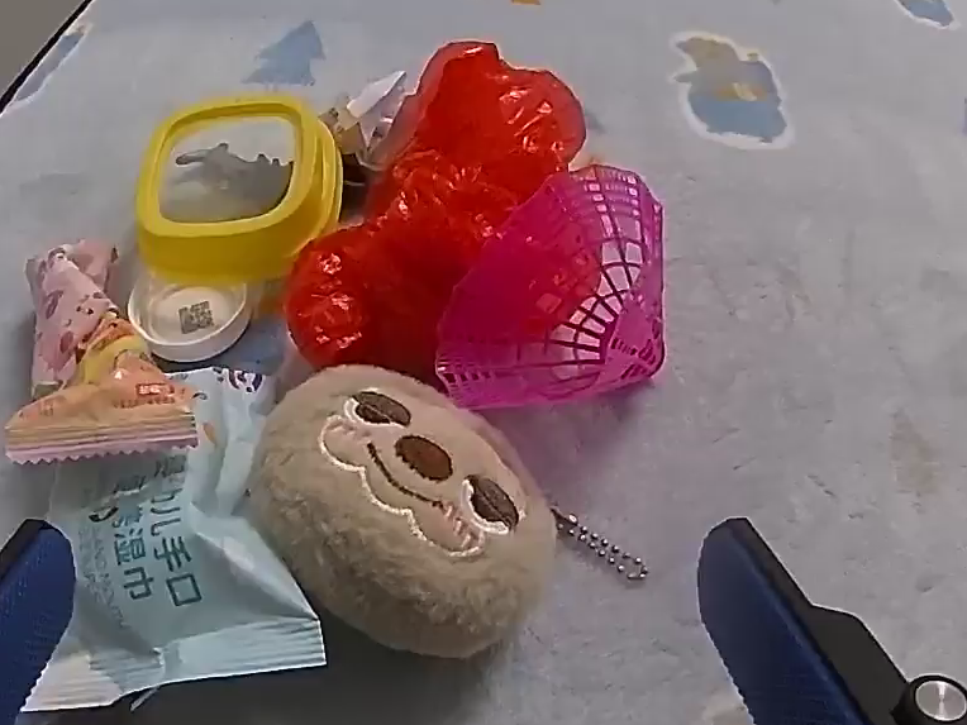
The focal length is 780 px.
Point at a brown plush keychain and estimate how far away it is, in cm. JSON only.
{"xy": [403, 514], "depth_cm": 15.5}
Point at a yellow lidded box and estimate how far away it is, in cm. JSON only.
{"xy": [238, 185], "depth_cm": 24.7}
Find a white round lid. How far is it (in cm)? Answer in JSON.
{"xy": [194, 314], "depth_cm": 25.4}
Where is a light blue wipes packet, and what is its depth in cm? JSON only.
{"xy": [181, 583], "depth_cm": 15.3}
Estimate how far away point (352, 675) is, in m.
0.182
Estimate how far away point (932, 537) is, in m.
0.189
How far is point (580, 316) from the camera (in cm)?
19.0
